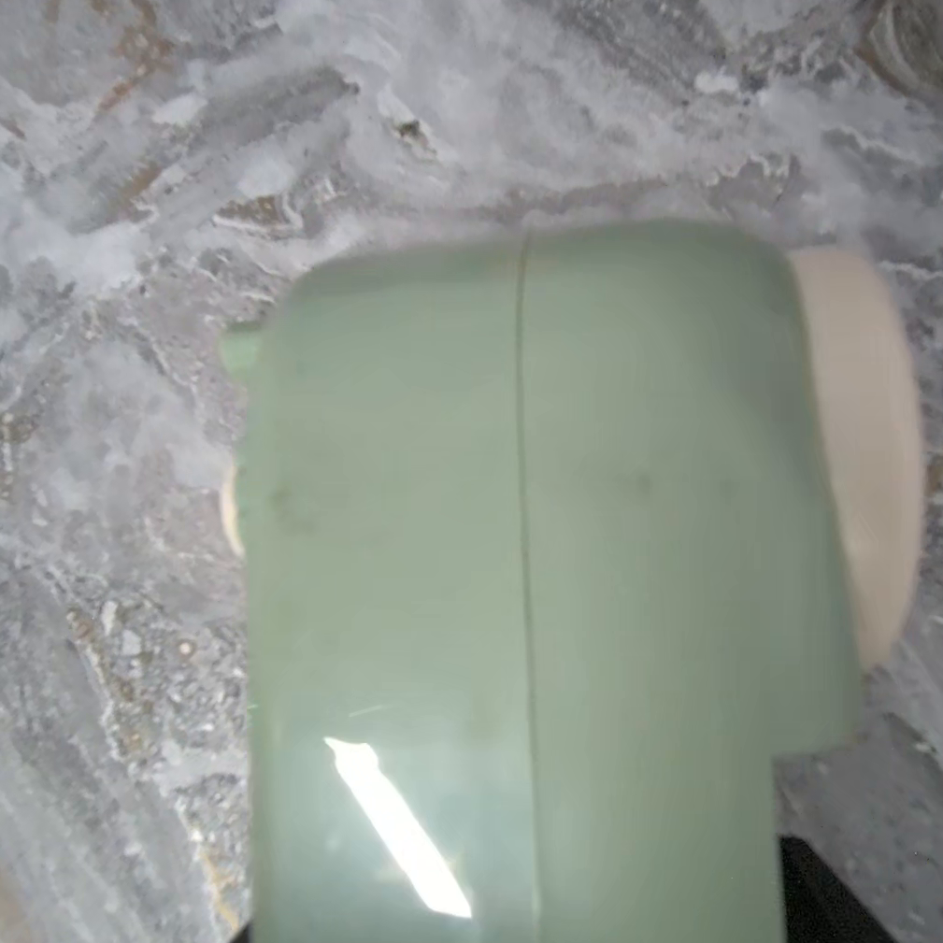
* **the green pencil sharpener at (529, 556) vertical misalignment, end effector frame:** Up by 6.0 centimetres.
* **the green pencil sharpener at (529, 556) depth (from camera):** 5.6 centimetres.
